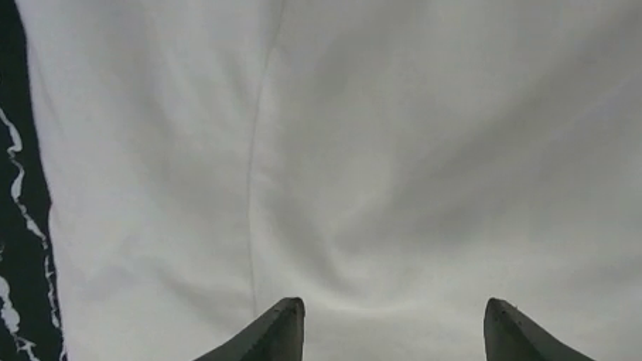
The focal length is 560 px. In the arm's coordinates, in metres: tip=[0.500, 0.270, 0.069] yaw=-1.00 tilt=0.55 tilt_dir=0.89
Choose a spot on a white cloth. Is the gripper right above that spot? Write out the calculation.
White cloth: at (398, 111)
Going straight down, the gripper lands at: (420, 246)
Error right in the picture ≈ -0.007 m
Error up in the picture ≈ 0.046 m
Picture right, in the arm's axes = (cos(yaw), sin(yaw)) = (cos(-1.00), sin(-1.00)) = (0.540, -0.841)
Picture up, in the arm's axes = (-sin(yaw), cos(yaw)) = (0.841, 0.540)
Move = error right * picture right + error up * picture up = -0.007 * (0.540, -0.841) + 0.046 * (0.841, 0.540) = (0.035, 0.031) m
Target = tip + move = (0.500, 0.270) + (0.035, 0.031) = (0.535, 0.301) m
Length of the move = sqrt(0.035^2 + 0.031^2) = 0.047 m
Lined up (within 0.02 m)? 0.047 >= 0.02, so no
